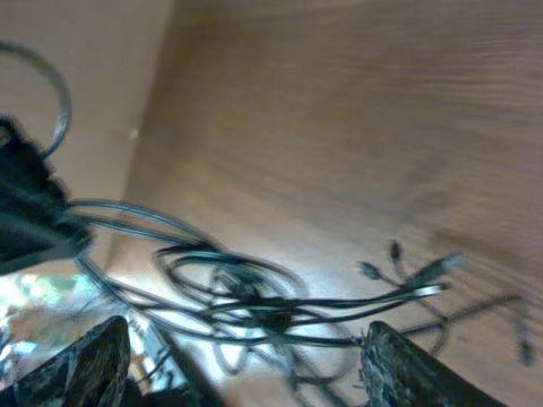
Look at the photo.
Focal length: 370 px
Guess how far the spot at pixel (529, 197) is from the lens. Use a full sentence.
Along the camera's viewing axis, the spot at pixel (529, 197) is 0.302 m out.
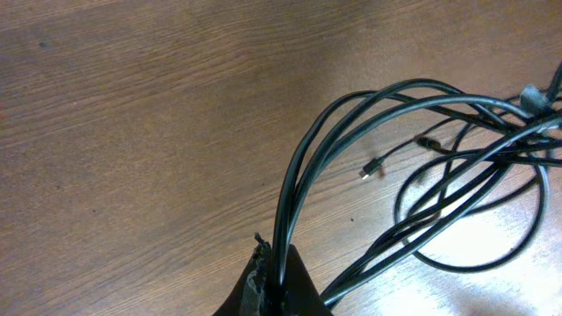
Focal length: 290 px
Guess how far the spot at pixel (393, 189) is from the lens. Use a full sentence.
Along the camera's viewing axis, the spot at pixel (393, 189) is 0.344 m out.
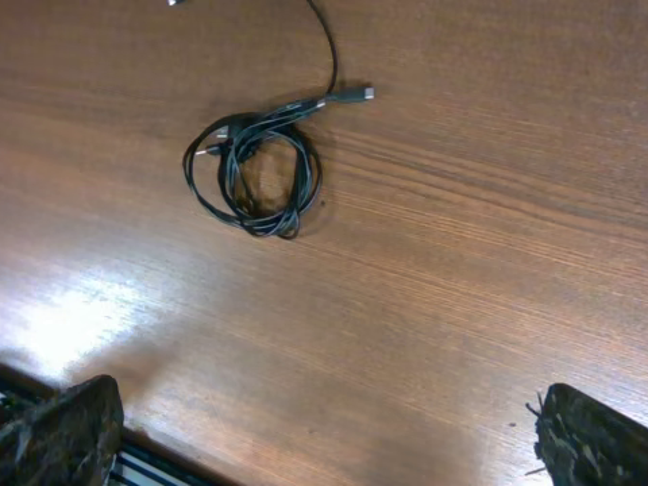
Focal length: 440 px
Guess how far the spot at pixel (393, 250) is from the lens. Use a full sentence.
Along the camera's viewing axis, the spot at pixel (393, 250) is 0.370 m out.
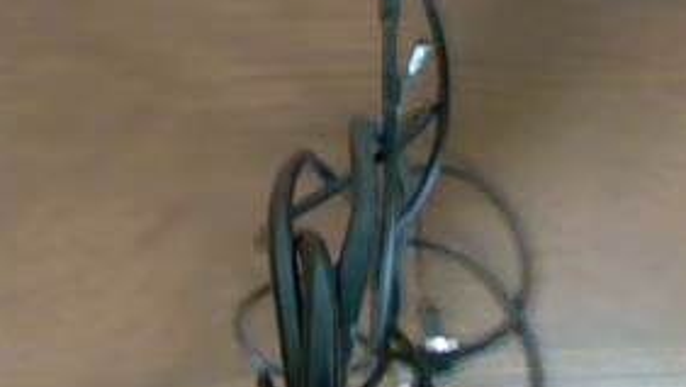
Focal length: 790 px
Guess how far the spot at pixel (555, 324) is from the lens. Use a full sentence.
Along the camera's viewing axis, the spot at pixel (555, 324) is 0.416 m out.
